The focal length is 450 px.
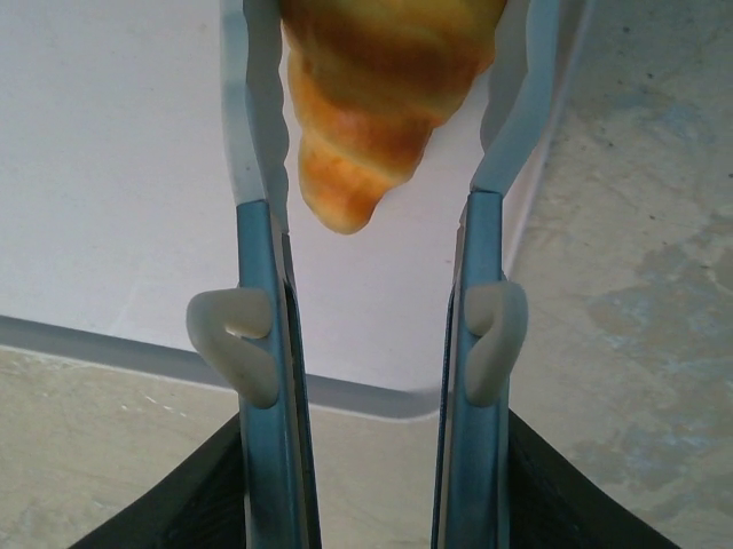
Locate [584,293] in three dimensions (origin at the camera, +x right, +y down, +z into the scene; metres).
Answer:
(0.095, 0.009, 0.195)

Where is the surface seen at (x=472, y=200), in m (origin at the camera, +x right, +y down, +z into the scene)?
(0.019, -0.013, 0.082)

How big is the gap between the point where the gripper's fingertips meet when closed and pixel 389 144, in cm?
8.5

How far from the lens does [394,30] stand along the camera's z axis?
0.407 feet

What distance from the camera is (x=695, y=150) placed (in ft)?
0.561

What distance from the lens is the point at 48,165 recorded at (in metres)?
0.188

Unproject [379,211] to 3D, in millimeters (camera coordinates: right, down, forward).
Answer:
(5, -25, 186)

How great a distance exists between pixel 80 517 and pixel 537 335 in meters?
0.282

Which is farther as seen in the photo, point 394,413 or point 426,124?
point 394,413

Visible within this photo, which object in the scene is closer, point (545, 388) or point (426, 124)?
point (426, 124)

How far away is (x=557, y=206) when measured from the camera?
18.2cm

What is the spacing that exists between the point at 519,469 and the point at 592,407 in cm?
17.3

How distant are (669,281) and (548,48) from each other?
14.4 cm

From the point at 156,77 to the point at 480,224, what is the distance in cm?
15.3

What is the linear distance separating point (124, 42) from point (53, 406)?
0.618ft

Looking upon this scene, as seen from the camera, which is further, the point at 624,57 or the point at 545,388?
the point at 545,388

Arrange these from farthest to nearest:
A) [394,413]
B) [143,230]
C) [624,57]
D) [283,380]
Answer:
[394,413], [143,230], [624,57], [283,380]

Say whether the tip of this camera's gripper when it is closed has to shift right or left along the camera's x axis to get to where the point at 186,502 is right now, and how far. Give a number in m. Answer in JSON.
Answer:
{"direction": "left", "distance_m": 0.025}

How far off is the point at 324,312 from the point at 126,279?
9.2cm

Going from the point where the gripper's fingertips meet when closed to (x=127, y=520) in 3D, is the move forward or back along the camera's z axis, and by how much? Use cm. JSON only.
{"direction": "back", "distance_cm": 4.1}

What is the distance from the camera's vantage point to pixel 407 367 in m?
0.212

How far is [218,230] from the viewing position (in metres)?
0.193

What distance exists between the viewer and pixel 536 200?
0.178 meters

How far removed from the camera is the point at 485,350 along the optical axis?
7.1cm

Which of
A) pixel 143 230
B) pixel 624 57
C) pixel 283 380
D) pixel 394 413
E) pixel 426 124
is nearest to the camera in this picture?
pixel 283 380

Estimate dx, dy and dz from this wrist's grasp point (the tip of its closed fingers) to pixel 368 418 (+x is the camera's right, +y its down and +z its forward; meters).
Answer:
(-0.001, 0.041, 0.129)

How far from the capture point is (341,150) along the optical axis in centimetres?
14.2
